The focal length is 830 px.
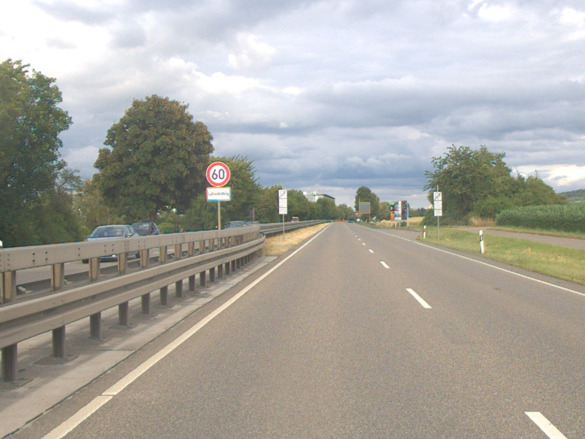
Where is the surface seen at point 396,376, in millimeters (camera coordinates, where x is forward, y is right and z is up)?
(7954, 1005, -1449)

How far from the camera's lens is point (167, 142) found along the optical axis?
81112mm

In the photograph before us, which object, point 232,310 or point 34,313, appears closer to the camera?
point 34,313

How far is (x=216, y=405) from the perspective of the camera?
6.81m

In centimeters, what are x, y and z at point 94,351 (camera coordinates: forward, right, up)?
(965, -224, -143)

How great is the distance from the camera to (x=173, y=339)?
34.9ft

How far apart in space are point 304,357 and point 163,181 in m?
72.2

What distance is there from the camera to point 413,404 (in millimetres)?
6786

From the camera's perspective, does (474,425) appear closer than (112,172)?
Yes

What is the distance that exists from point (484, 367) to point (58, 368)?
4337 mm

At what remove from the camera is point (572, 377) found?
7799 millimetres

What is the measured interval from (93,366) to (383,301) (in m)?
7.49

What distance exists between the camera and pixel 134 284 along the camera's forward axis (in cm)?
1079

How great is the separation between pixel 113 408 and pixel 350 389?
2.03 meters

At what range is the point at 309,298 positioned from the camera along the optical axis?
52.2 ft

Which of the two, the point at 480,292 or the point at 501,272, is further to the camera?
the point at 501,272

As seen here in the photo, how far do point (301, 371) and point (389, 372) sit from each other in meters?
0.87

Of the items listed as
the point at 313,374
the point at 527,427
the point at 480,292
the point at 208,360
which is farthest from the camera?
the point at 480,292

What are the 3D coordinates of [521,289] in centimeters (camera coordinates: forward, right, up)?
(1766, 498, -146)

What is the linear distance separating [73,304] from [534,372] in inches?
182

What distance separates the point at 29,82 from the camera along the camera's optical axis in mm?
49308

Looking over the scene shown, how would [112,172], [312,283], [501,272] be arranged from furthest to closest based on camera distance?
[112,172], [501,272], [312,283]

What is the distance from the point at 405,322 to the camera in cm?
1213
